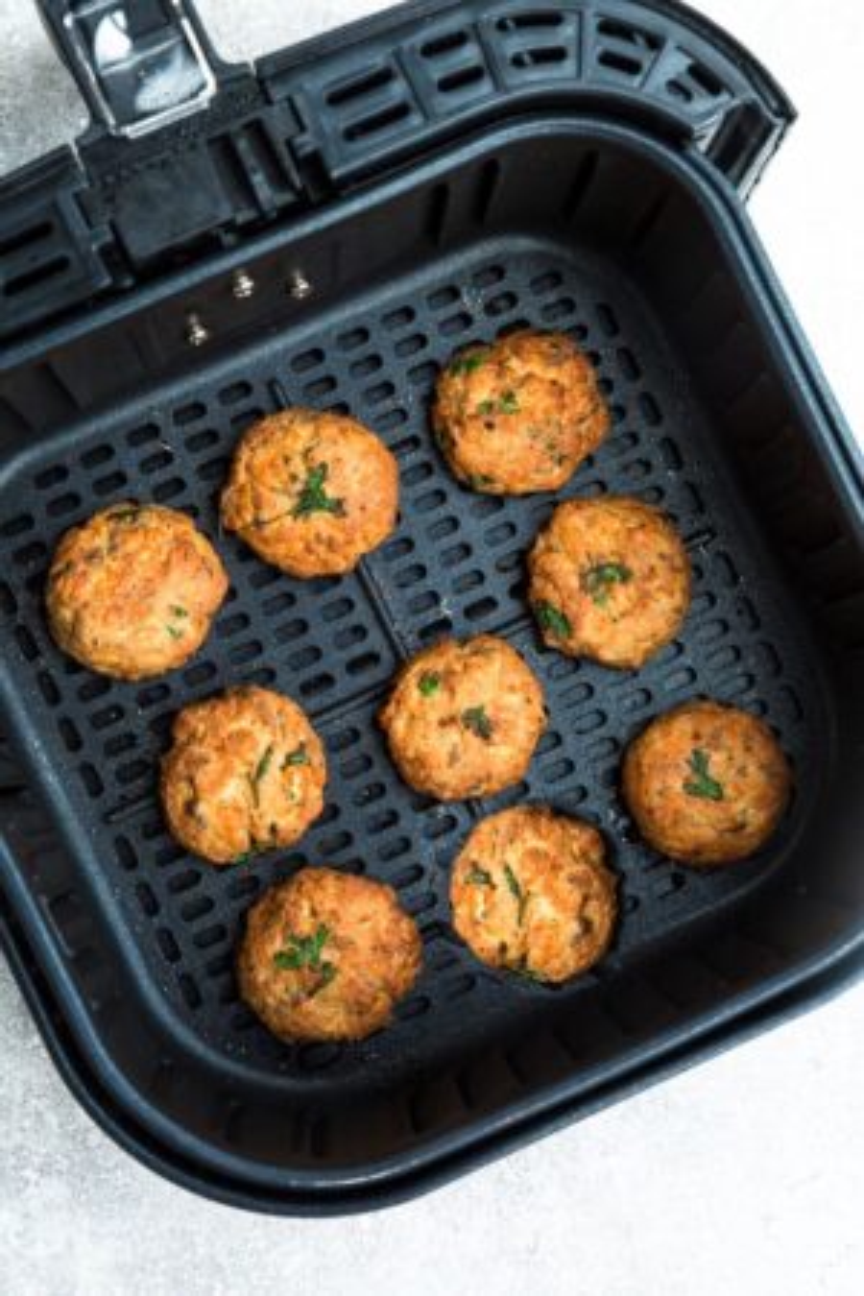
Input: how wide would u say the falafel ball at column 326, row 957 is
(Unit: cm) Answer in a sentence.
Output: The real width of the falafel ball at column 326, row 957 is roughly 5.1 centimetres.
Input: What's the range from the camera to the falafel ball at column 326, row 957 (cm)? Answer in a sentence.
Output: The estimated depth of the falafel ball at column 326, row 957 from the camera is 63.9 centimetres.
